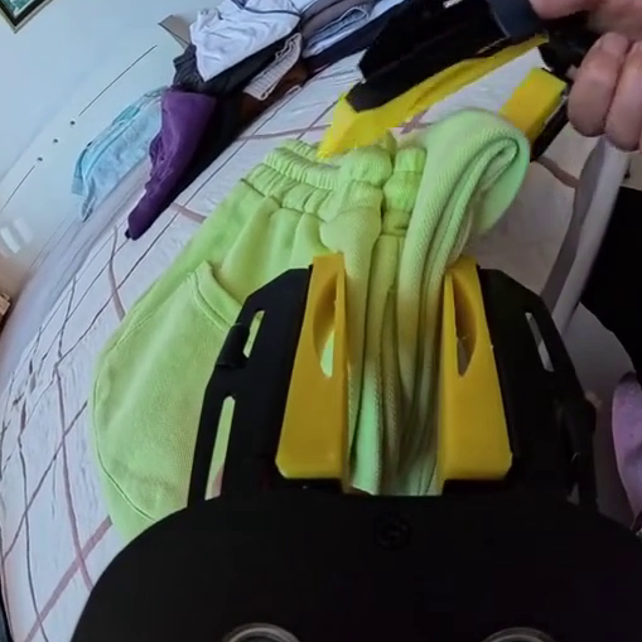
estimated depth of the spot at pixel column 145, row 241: 66.0 centimeters
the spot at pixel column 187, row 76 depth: 67.3 centimeters
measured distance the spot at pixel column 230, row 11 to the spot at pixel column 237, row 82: 23.8 centimeters
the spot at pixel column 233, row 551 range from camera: 5.2 centimeters
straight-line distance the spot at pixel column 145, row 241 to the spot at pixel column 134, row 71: 202.6 centimeters
